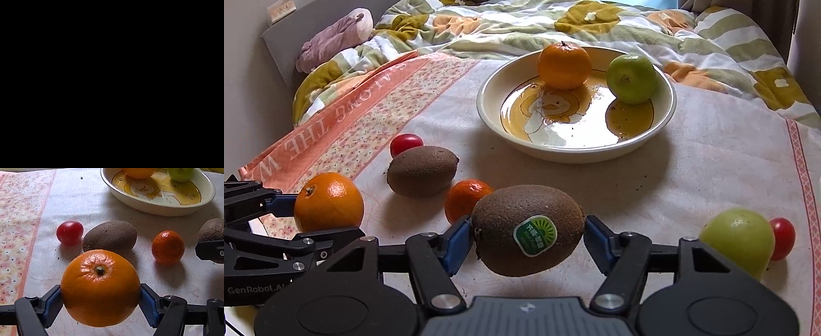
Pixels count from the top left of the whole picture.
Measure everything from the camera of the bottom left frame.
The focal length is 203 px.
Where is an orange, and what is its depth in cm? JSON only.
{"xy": [101, 288], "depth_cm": 11.9}
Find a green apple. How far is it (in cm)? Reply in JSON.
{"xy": [179, 169], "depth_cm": 33.0}
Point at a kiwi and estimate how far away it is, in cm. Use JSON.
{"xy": [214, 230], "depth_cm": 18.1}
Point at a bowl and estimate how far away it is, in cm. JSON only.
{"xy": [159, 209], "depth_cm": 26.2}
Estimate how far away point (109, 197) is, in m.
0.325
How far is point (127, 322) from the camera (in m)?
0.181
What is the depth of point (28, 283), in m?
0.211
